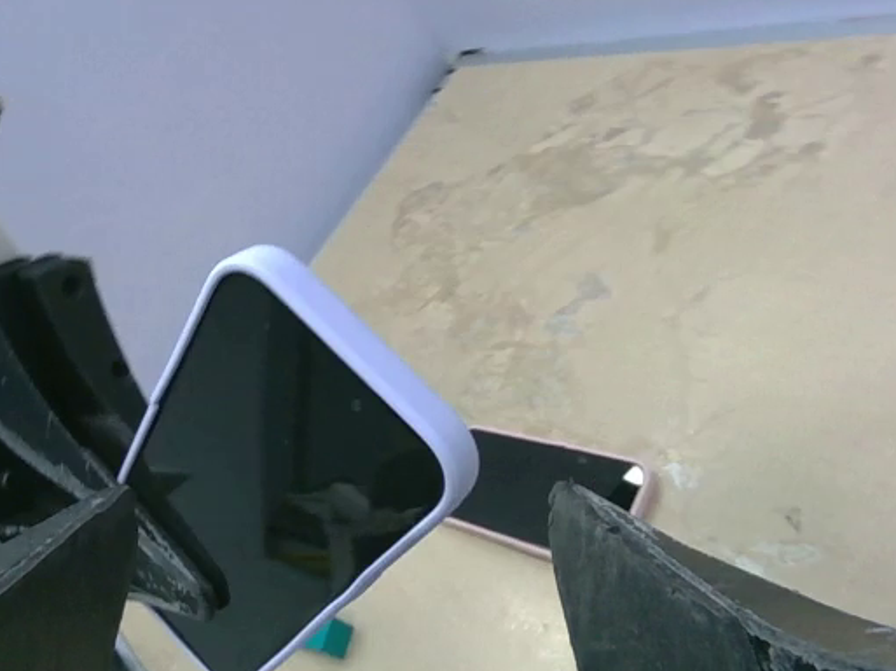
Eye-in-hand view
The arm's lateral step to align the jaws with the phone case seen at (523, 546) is 12 centimeters right.
